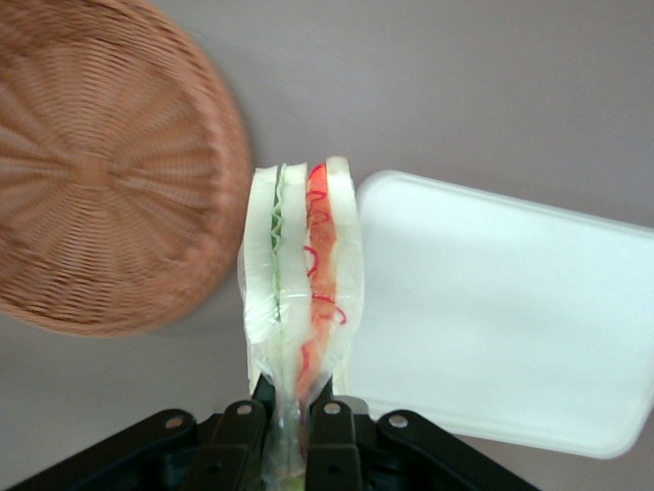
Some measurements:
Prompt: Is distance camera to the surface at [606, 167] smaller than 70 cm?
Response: Yes

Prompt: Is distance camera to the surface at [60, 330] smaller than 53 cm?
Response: Yes

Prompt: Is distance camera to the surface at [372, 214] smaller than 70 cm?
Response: Yes

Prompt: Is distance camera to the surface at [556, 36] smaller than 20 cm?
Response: No

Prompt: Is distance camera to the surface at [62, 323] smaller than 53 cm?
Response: Yes

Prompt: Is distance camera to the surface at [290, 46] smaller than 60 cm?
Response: Yes

